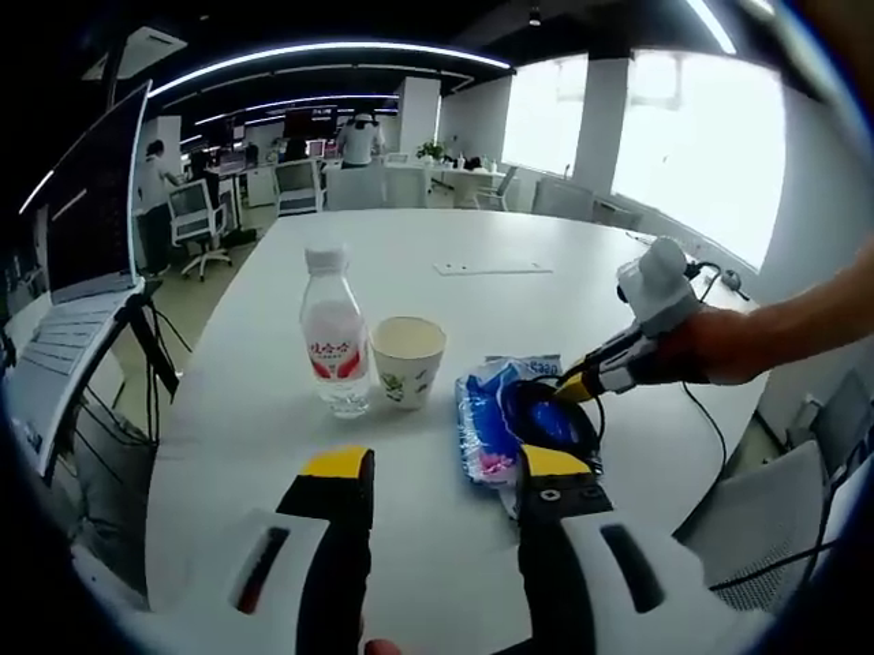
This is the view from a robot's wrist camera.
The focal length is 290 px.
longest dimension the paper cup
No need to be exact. 3 inches.
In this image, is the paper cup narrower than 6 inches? Yes.
